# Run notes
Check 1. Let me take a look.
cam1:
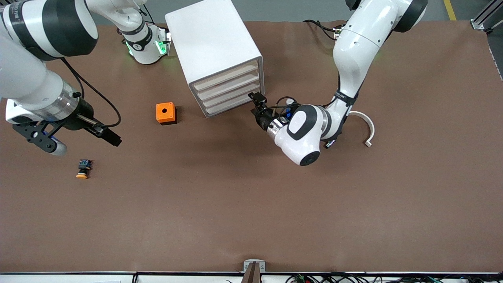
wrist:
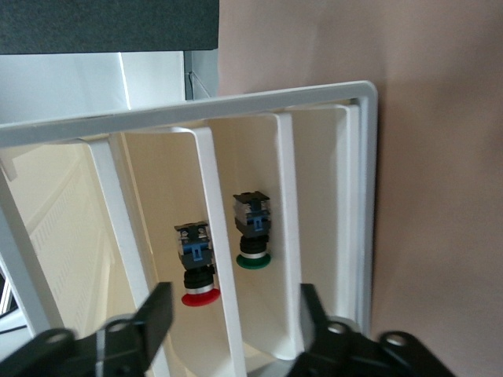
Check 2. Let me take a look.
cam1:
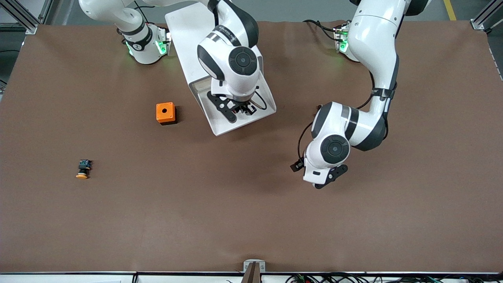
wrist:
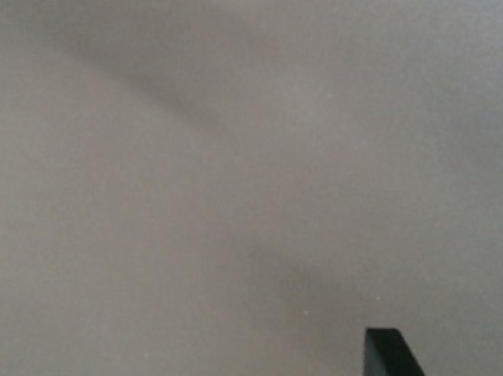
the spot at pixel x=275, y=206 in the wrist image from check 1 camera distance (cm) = 29
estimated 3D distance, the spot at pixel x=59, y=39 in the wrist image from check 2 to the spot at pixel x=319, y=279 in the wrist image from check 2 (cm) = 14
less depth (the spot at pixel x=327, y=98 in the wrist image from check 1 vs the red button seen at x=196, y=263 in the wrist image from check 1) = spot at pixel x=327, y=98 in the wrist image from check 1
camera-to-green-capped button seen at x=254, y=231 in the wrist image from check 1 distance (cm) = 32
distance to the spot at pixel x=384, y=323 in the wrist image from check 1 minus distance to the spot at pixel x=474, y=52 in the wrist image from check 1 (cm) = 13
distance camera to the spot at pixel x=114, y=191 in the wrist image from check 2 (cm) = 27
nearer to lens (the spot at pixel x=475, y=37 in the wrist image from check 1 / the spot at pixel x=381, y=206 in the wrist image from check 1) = spot at pixel x=475, y=37 in the wrist image from check 1
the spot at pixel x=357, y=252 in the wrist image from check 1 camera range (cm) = 31
